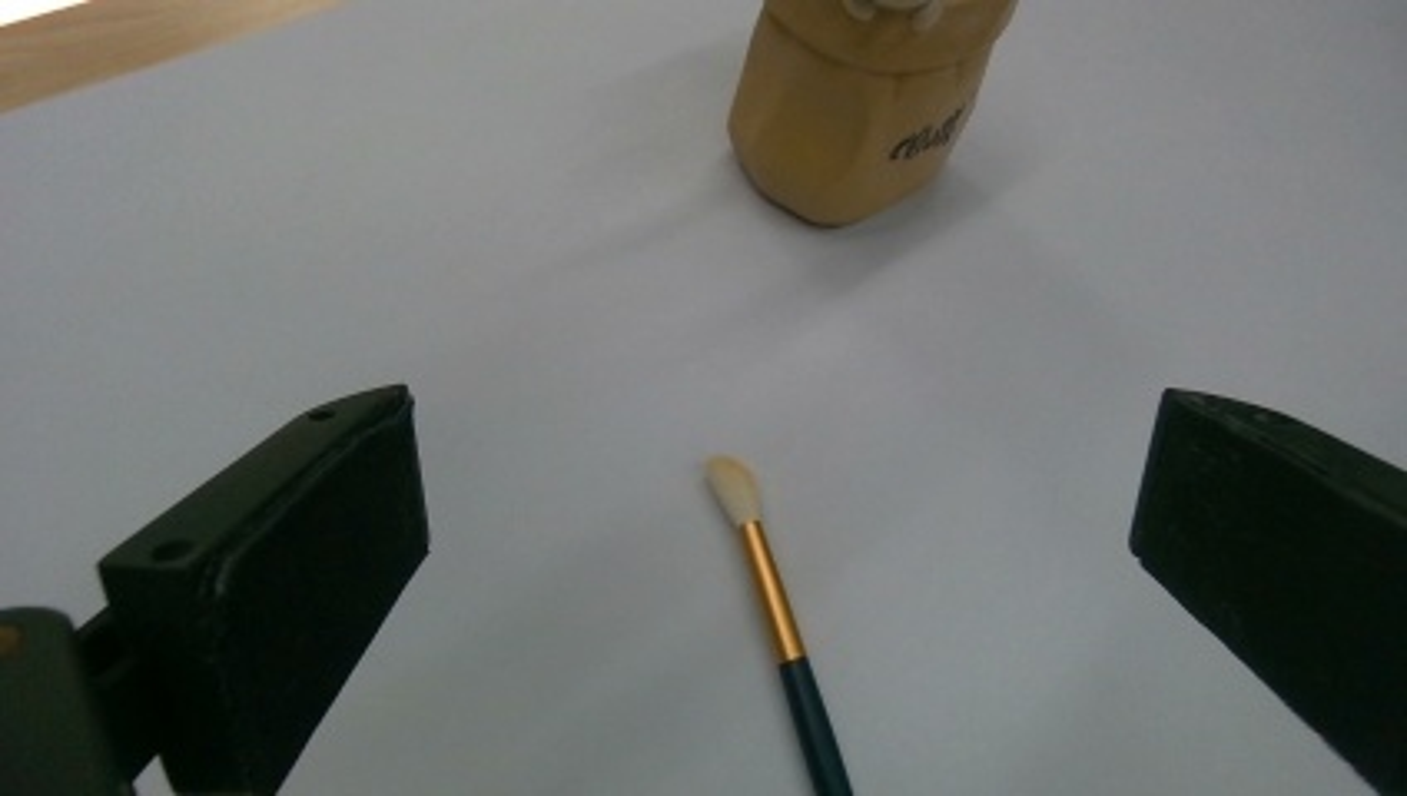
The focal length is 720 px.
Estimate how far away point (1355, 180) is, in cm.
28.5
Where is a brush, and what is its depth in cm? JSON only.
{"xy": [731, 475], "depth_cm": 19.1}
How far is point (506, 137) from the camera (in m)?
0.26
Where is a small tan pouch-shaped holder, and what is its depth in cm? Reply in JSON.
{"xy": [861, 71], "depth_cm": 20.1}
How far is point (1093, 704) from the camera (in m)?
0.17
